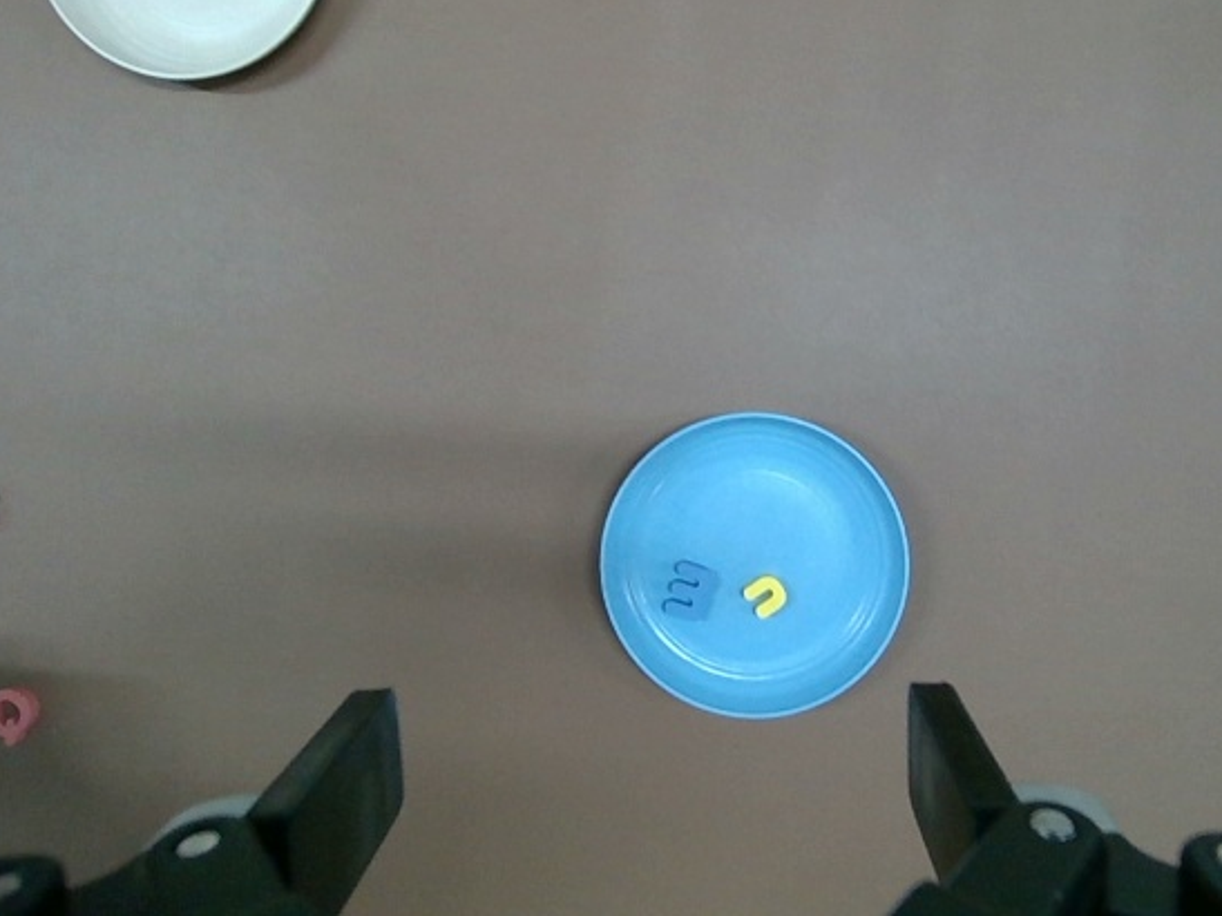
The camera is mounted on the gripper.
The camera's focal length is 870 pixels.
Please work out how wide the blue plate is.
(a) 62.1 cm (b) 19.6 cm (c) 42.3 cm (d) 28.8 cm
(b) 19.6 cm
Depth estimate for the blue plate, please.
(a) 37.1 cm (b) 56.8 cm (c) 24.3 cm
(b) 56.8 cm
